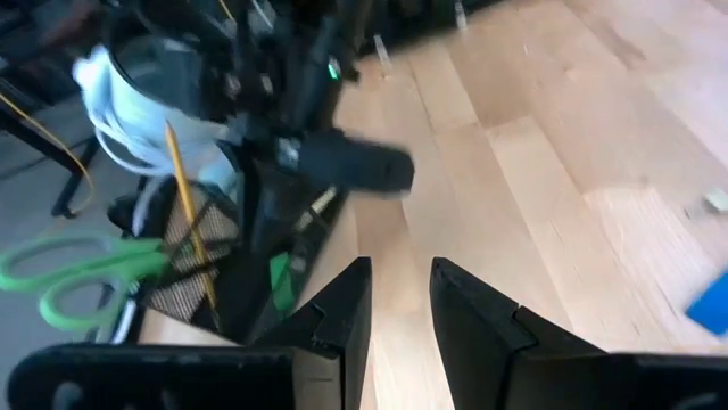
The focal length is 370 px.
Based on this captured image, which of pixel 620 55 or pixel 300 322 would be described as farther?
pixel 620 55

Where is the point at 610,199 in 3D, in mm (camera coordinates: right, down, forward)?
(184, -7, 278)

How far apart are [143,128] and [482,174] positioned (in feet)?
1.035

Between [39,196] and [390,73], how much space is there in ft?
9.464

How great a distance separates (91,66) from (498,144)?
38.6 centimetres

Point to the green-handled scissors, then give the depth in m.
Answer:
(68, 279), 0.235 m

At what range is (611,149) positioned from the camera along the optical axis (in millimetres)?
300

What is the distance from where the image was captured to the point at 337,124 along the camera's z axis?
0.444 meters

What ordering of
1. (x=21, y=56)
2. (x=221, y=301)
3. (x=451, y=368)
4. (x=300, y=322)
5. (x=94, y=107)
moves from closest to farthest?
(x=300, y=322), (x=451, y=368), (x=221, y=301), (x=94, y=107), (x=21, y=56)

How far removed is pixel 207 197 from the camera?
295 mm

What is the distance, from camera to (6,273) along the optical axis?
21.9cm

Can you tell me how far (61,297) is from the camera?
227 mm

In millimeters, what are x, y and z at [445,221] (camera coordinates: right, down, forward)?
(67, 11, 318)

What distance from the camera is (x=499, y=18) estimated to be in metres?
0.448

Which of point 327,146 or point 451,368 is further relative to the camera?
point 327,146

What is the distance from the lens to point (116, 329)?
35.7 cm

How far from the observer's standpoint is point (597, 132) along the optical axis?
313 mm

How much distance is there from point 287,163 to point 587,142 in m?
0.254
